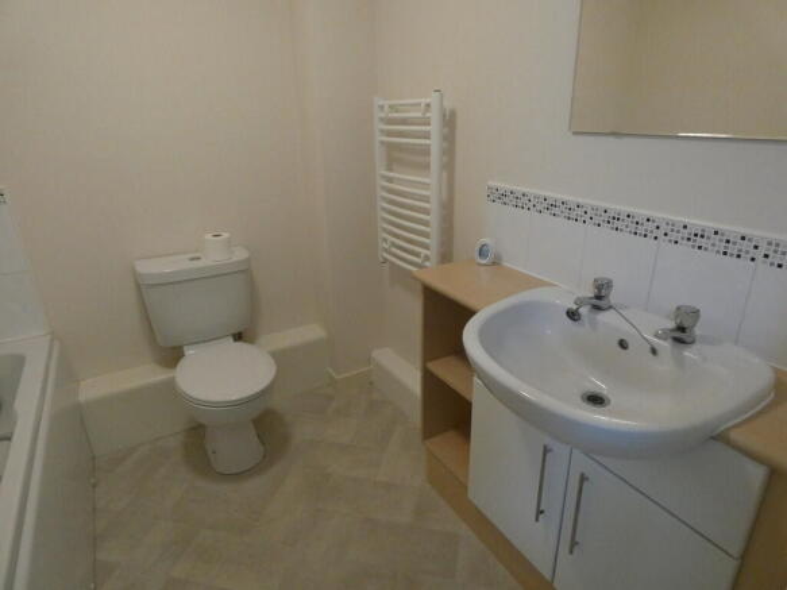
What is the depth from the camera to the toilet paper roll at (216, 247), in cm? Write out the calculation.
Opposite edges: (203, 246), (232, 246)
True span across the line of sight ≈ 13.0 cm
Span in pixels = 232 − 203 = 29 px
Focal length ≈ 450 px
Distance from the camera = focal length × true span ÷ span in pixels = 450 × 13.0 ÷ 29 = 201.7 cm
